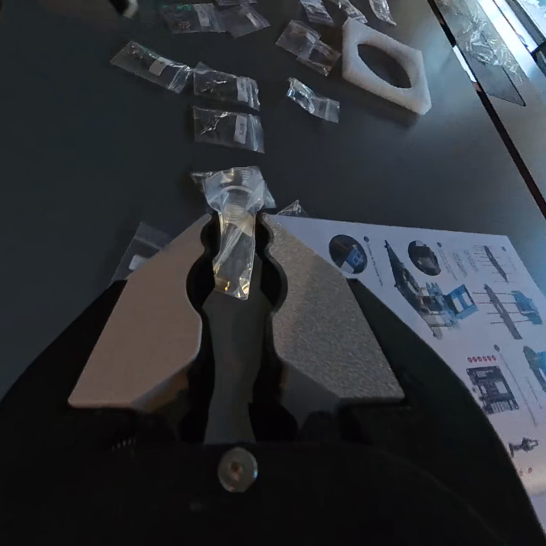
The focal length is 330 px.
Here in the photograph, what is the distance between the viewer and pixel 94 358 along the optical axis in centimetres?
7.1

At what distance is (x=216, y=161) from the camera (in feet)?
0.823

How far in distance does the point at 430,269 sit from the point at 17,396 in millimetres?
303

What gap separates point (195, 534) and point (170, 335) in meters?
0.039

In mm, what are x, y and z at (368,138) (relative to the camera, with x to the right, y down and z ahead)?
(100, -144, 343)

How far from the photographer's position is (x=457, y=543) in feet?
0.161

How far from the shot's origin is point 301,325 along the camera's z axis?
82 millimetres

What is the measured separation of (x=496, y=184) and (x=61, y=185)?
45.5 centimetres

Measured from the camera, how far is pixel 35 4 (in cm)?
23.3

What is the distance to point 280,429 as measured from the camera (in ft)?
0.652

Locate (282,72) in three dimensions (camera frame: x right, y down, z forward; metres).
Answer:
(0.009, -0.213, 0.328)

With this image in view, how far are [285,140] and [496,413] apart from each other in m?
0.262

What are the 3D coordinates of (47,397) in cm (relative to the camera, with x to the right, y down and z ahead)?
(-4.5, 2.4, 6.3)

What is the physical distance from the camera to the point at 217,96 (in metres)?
0.277

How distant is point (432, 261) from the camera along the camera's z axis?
30.6 centimetres

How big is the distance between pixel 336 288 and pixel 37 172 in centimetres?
20.4

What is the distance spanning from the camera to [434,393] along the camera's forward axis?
0.071m
